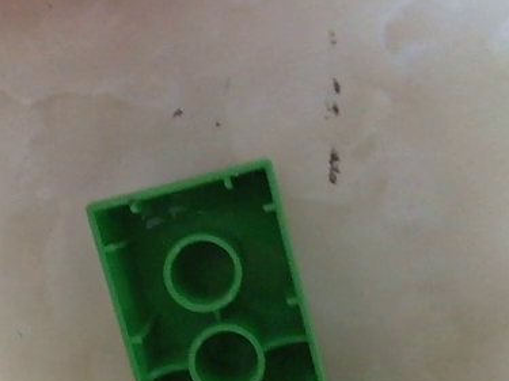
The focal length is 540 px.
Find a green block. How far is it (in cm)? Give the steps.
Position in the image: (197, 258)
Endpoints: (136, 380), (313, 336)
Size in the image = √((313 − 136)² + (380 − 336)²) = 182 px
Physical size ≈ 3.1 cm
Depth = focal length × physical size ÷ size in the image = 540 × 3.1 ÷ 182 = 9.2 cm
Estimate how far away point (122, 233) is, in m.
0.097
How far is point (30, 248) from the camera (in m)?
0.112
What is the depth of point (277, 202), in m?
0.087
